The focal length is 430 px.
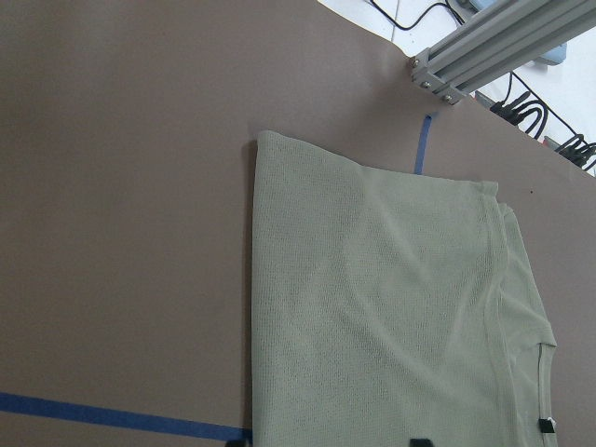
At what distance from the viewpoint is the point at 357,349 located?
15.03 inches

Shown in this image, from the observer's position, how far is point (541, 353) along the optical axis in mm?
490

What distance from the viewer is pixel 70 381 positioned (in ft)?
0.906

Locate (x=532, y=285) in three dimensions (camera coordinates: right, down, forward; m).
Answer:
(0.278, 0.071, 0.514)

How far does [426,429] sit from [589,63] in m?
0.857

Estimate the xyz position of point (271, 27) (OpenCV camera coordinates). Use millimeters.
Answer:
(-25, -184, 402)

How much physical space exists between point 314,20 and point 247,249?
0.241m

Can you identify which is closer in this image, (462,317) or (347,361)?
(347,361)

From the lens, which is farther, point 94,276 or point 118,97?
point 118,97

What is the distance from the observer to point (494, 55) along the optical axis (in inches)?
16.28

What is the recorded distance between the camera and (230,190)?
13.91 inches

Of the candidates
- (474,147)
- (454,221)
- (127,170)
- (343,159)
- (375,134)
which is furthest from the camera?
(474,147)

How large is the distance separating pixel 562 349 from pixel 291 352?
1.225ft

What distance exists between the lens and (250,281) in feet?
1.139

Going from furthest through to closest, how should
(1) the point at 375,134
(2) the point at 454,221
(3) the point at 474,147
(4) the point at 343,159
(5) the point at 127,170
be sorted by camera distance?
(3) the point at 474,147 > (2) the point at 454,221 > (1) the point at 375,134 > (4) the point at 343,159 > (5) the point at 127,170

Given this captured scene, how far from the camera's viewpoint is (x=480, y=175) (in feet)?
1.664

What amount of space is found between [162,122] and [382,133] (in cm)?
22.1

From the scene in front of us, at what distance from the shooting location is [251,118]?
1.231 feet

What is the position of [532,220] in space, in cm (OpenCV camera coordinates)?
(29.2, -0.7, 54.1)

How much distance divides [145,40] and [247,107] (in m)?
0.094

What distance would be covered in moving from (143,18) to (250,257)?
20.9 centimetres

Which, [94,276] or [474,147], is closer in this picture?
[94,276]

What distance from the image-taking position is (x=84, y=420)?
0.905ft
